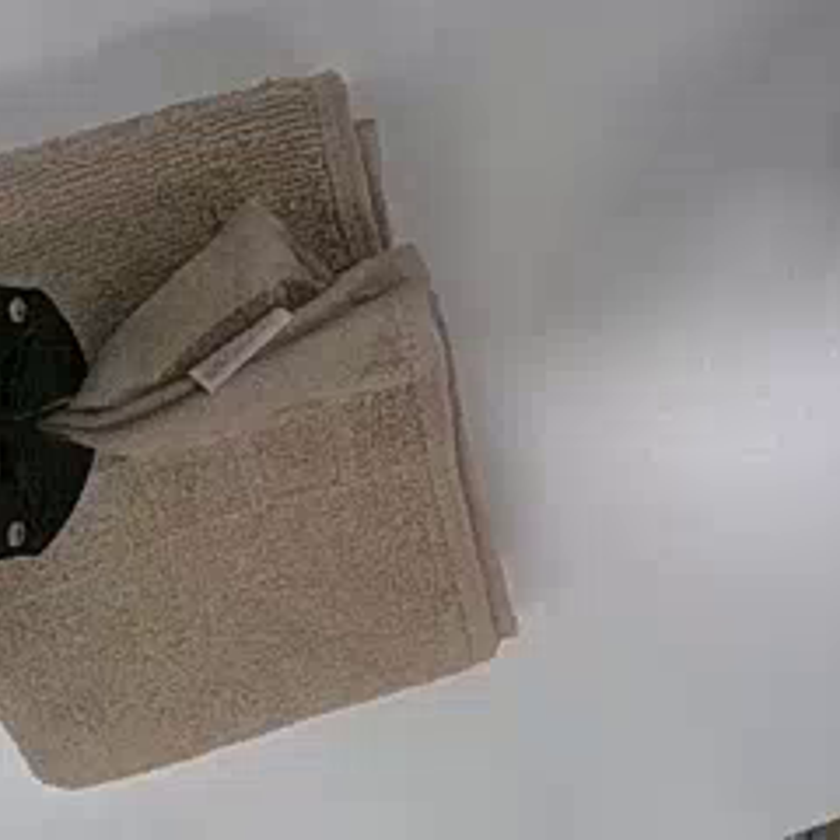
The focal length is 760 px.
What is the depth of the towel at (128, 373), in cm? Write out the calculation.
Actual size ≈ 20.0 cm
Edge pixels: (64, 137), (230, 741)
Size in the image = √((230 − 64)² + (741 − 137)²) = 626 px
Distance from the camera = focal length × actual size ÷ size in the image = 760 × 20.0 ÷ 626 = 24.3 cm
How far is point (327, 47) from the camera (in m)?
0.211
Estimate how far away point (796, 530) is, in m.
0.322
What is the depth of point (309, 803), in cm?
35.2
